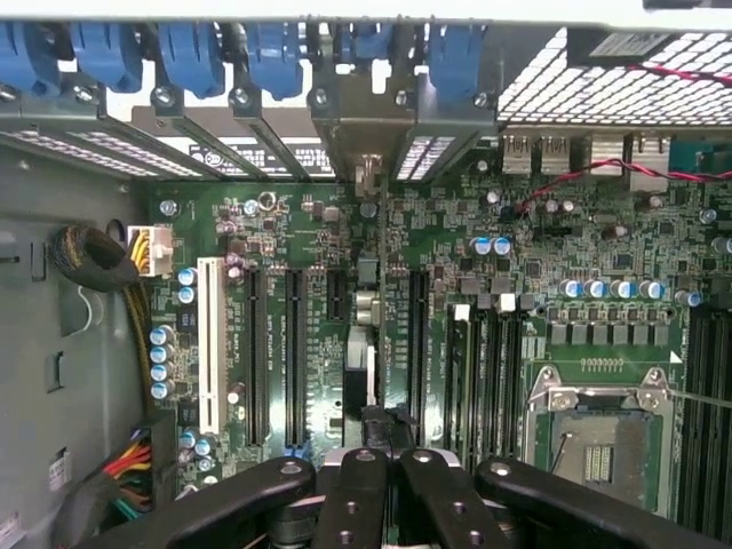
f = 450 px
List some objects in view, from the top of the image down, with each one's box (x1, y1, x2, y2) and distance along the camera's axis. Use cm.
1. blue plastic clip: [0, 22, 61, 97]; 10.3 cm
2. blue plastic clip: [158, 23, 224, 100]; 10.0 cm
3. blue plastic clip: [71, 23, 143, 93]; 10.2 cm
4. blue plastic clip: [246, 23, 303, 101]; 10.1 cm
5. blue plastic clip: [340, 23, 393, 63]; 10.4 cm
6. blue plastic clip: [428, 24, 485, 103]; 10.0 cm
7. green motherboard: [151, 169, 732, 517]; 22.3 cm
8. black braided cable: [49, 224, 140, 293]; 16.6 cm
9. white power connector: [127, 225, 174, 278]; 20.8 cm
10. multicolored wire bundle: [130, 231, 150, 273]; 20.0 cm
11. multicolored wire bundle: [103, 433, 151, 520]; 20.1 cm
12. blue plastic clip: [284, 440, 311, 461]; 22.6 cm

